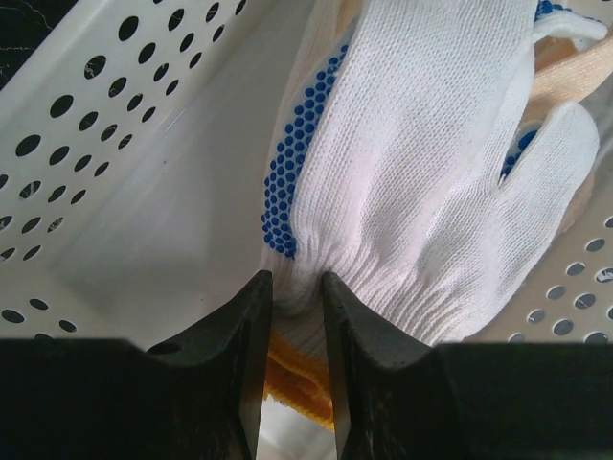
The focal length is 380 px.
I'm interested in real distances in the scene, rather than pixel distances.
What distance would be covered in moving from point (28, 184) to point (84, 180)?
0.095 ft

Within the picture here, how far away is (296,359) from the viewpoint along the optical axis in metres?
0.13

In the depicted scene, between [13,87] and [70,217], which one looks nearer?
[13,87]

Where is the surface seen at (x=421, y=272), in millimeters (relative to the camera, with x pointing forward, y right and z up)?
(145, 47, -15)

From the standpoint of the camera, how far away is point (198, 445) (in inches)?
2.32

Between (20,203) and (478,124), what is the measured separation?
151 millimetres

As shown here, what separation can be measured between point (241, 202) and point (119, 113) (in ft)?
0.21

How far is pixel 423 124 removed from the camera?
119 millimetres

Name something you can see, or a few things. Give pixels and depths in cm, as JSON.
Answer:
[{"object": "perforated basket wall", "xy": [106, 144], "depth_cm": 14.0}, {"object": "blue-dotted glove", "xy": [421, 172], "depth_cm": 12.5}]

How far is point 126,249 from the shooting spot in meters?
0.17

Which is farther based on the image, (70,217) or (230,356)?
(70,217)

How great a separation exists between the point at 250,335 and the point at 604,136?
21.7cm

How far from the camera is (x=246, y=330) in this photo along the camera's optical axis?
0.292 ft

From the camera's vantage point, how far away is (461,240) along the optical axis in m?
0.14

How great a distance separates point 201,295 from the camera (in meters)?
0.18

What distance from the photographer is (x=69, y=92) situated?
0.340ft

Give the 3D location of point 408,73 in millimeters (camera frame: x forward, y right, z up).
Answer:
(111, 33, 48)

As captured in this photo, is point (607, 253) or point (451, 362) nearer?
point (451, 362)
